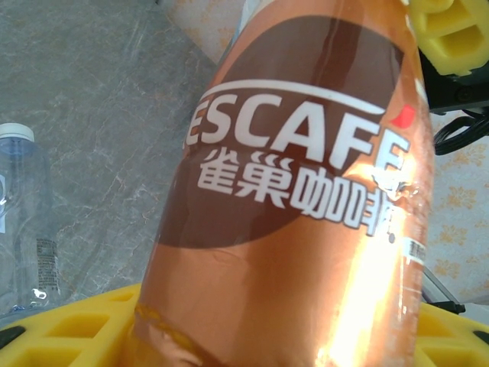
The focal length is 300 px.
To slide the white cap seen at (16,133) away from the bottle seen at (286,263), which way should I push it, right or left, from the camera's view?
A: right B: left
B

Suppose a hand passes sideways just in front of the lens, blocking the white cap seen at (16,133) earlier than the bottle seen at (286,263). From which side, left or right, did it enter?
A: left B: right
A

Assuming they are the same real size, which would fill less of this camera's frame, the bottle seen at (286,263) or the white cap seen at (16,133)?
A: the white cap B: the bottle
A

